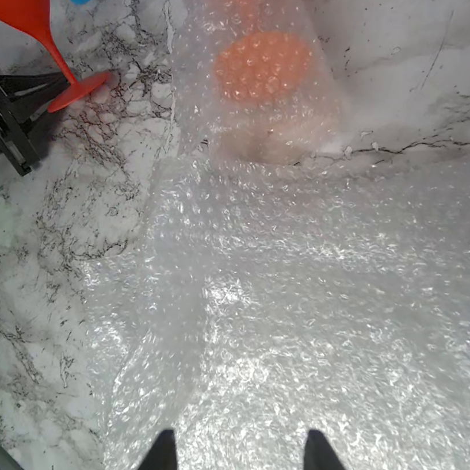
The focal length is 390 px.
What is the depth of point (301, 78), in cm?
25.5
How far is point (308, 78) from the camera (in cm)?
25.7
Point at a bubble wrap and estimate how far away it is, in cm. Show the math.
Location: (256, 98)
Edge pixels: (175, 32), (313, 32)
Span in the image = 313 - 175 = 138 px
True span ≈ 9.9 cm
Distance from the camera = focal length * true span / span in the image = 390 * 9.9 / 138 = 28.0 cm
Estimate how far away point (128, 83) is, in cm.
42.1
